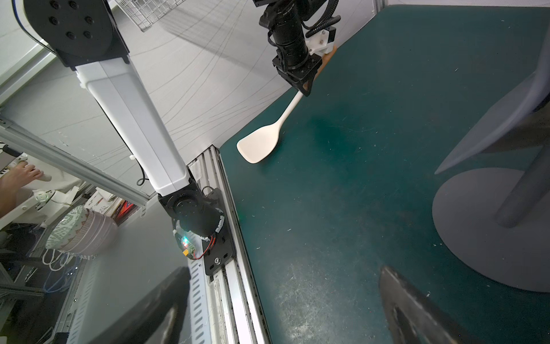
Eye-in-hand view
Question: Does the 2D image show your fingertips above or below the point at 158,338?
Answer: In the 2D image, the fingertips are above the point at 158,338.

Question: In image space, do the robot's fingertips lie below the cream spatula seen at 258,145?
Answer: Yes.

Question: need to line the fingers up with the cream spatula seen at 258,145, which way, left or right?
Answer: It's left for the cream spatula seen at 258,145.

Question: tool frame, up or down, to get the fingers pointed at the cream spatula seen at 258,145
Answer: Shift down.

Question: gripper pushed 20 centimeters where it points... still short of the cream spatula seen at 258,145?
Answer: Yes.

